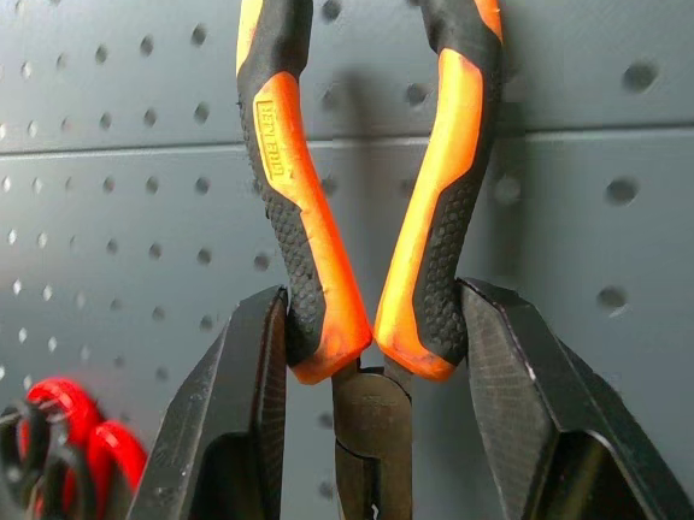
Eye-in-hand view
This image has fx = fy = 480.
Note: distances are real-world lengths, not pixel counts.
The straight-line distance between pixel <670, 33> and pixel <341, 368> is 9.6 cm.
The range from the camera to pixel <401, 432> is 9.2 cm.
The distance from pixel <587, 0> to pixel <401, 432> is 10.0 cm.
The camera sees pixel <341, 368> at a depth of 9.2 cm.
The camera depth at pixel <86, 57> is 17.4 cm.
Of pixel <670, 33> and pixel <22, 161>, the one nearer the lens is pixel <670, 33>.
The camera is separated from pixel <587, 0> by 10.5 cm.
